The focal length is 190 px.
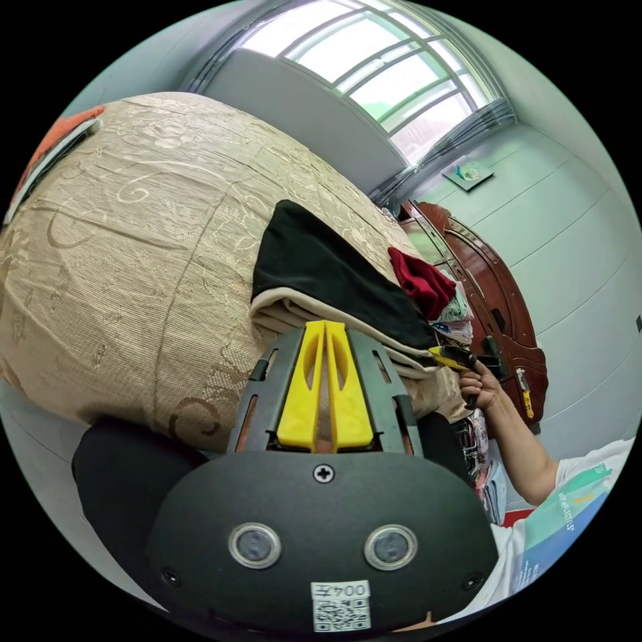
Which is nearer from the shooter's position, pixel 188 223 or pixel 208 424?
pixel 208 424

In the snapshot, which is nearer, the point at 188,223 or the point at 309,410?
the point at 309,410

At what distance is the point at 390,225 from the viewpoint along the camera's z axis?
1576mm

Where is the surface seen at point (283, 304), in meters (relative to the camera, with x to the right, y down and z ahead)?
(-0.048, -0.027, 0.222)

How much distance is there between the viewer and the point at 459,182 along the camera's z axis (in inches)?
57.65

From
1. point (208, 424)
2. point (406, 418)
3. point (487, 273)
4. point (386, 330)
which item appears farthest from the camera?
point (487, 273)

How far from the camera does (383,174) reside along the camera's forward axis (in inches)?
73.41

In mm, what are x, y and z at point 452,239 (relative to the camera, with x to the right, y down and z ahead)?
(1248, -850, 1450)

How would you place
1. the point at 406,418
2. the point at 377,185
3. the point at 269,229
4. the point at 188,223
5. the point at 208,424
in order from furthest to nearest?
the point at 377,185 > the point at 269,229 > the point at 188,223 > the point at 208,424 > the point at 406,418

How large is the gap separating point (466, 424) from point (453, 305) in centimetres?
67.2

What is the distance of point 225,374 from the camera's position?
0.163 meters

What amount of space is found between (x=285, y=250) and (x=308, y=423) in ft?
0.948

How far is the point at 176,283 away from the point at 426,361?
20.67 inches

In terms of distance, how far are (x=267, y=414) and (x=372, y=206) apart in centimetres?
186.6

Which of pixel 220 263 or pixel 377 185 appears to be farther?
pixel 377 185

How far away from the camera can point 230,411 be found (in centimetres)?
16.0

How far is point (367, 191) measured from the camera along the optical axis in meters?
2.051

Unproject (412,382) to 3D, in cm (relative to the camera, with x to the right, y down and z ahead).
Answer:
(21.6, 13.4, 41.6)

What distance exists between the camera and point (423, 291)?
2.316 ft

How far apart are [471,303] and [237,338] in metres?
1.506

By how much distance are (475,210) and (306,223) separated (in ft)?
6.936

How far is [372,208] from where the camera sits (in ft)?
4.521

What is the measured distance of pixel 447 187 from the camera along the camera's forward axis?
1.597 m
